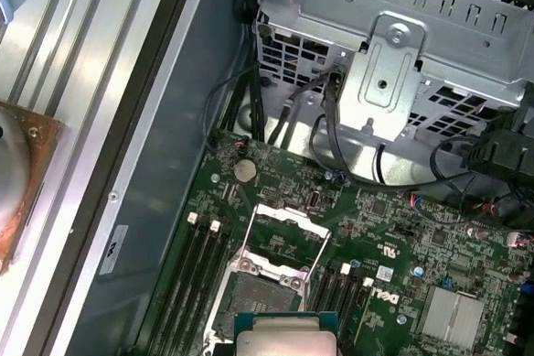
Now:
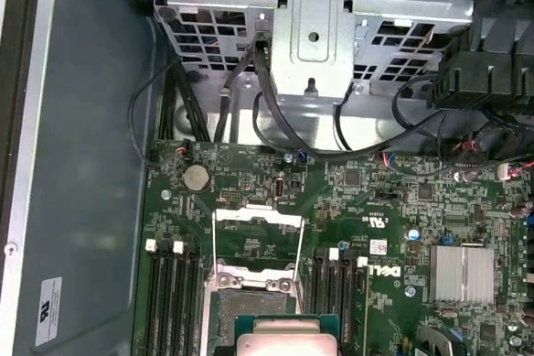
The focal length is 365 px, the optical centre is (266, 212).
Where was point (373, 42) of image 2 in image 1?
[430, 98]
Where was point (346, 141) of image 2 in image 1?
[381, 174]
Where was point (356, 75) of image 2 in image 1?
[406, 120]
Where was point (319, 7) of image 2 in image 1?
[394, 60]
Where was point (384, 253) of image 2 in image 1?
[388, 280]
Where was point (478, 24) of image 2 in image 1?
[524, 110]
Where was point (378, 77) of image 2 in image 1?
[425, 126]
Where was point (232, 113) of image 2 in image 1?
[289, 123]
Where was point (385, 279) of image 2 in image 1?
[383, 303]
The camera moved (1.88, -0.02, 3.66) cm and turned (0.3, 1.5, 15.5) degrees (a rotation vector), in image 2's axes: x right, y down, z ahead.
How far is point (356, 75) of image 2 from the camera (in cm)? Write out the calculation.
In image 1: (406, 120)
Lens distortion: small
Without the rotation = (406, 120) rotated by (-0.3, -1.5, -15.5) degrees = (366, 90)
Shift in y = 90 − 75 = 15 px
Pixels from centre = 90 − 212 = -122 px
Depth = (focal length × move down − pixels from centre × move ahead) / shift = (365 × (-0.02) − (-122) × 3.66) / 15 = (-7.3 − (-446.52)) / 15 = 439.22 / 15 = 29.3 cm
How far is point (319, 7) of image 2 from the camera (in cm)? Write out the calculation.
In image 1: (394, 60)
Lens distortion: small
Without the rotation = (394, 60) rotated by (-0.3, -1.5, -15.5) degrees = (339, 36)
Shift in y = 36 − 7 = 29 px
Pixels from centre = 36 − 212 = -176 px
Depth = (focal length × move down − pixels from centre × move ahead) / shift = (365 × (-0.02) − (-176) × 3.66) / 29 = (-7.3 − (-644.16)) / 29 = 636.86 / 29 = 22.0 cm
